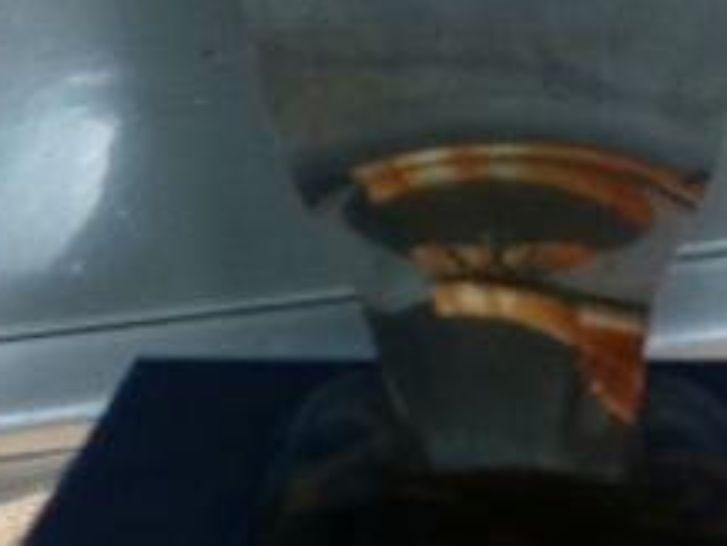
straight-line distance the surface at 249,262 to the surface at 55,38 = 29 mm
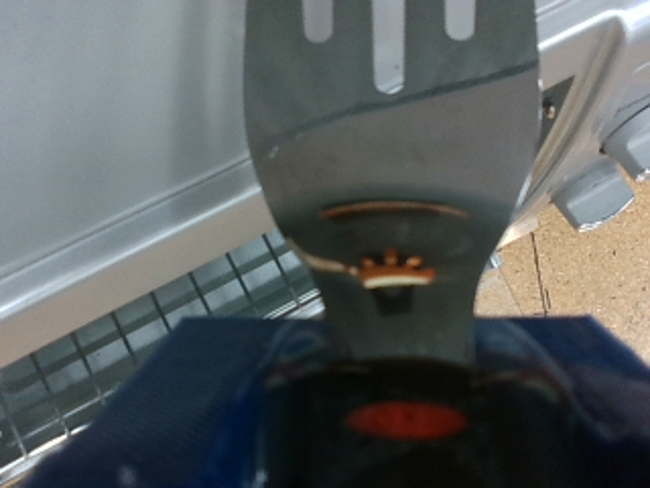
straight-line distance the surface at 55,417 to the surface at 208,118 = 166 mm
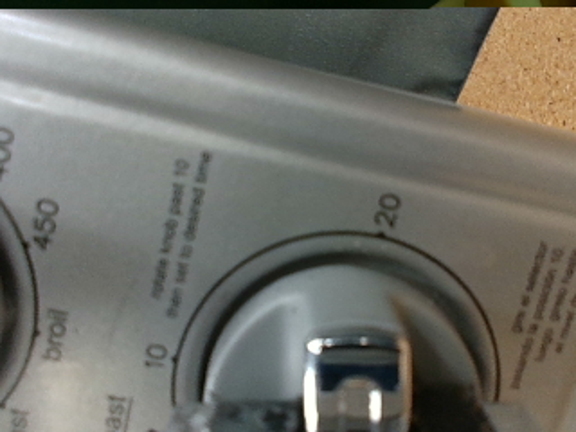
straight-line distance the surface at 146,315 to the surface at 362,254 = 28 mm
